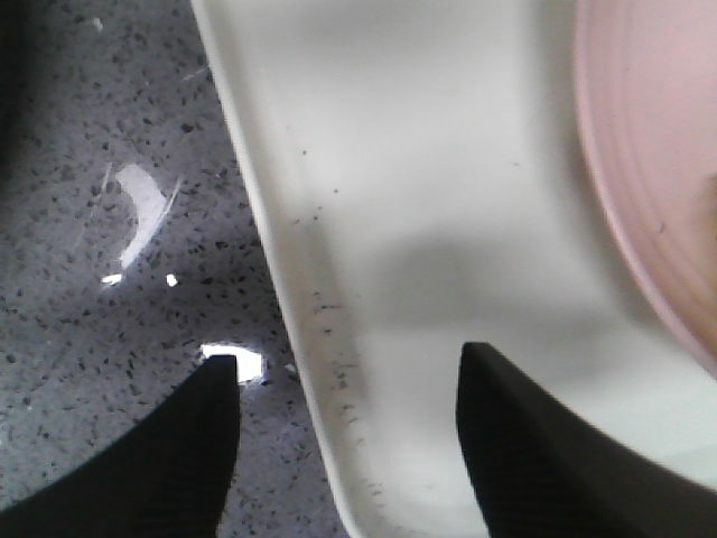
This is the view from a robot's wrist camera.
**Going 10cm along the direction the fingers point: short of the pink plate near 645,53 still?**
No

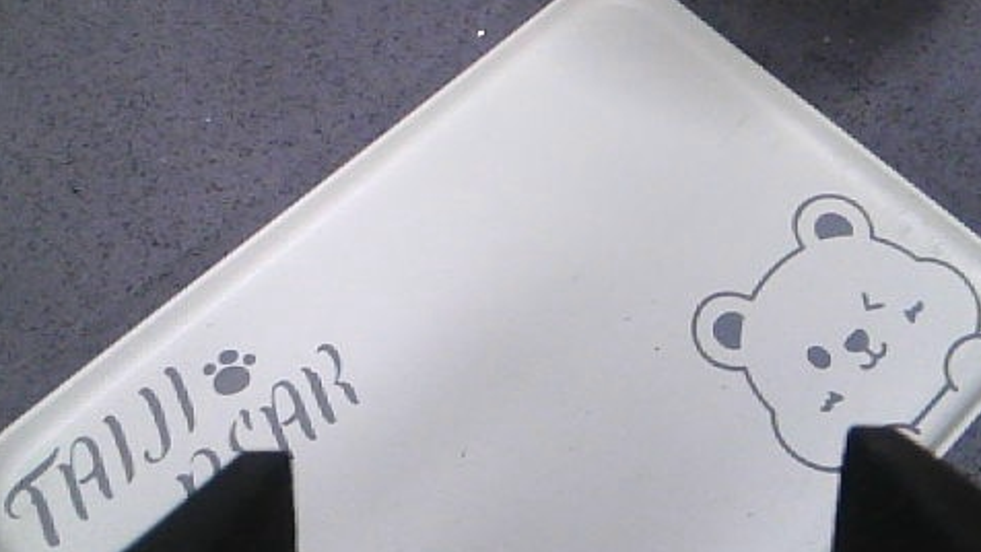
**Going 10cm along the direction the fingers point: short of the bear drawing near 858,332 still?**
Yes

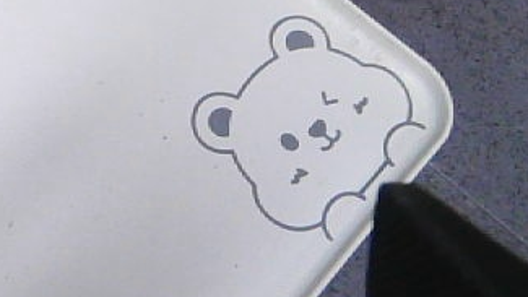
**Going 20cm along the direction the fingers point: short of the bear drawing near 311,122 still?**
Yes

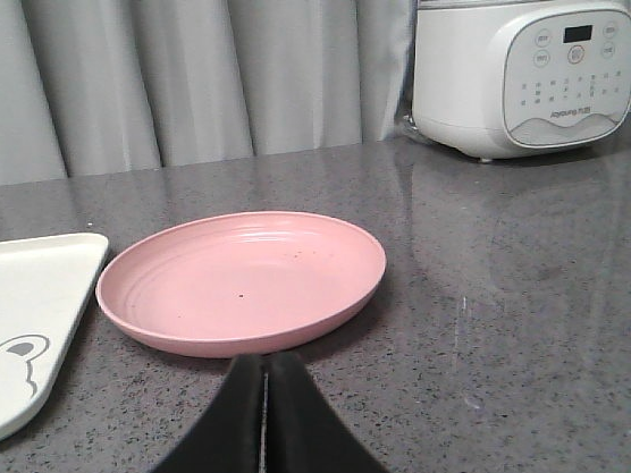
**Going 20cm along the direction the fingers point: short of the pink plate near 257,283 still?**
Yes

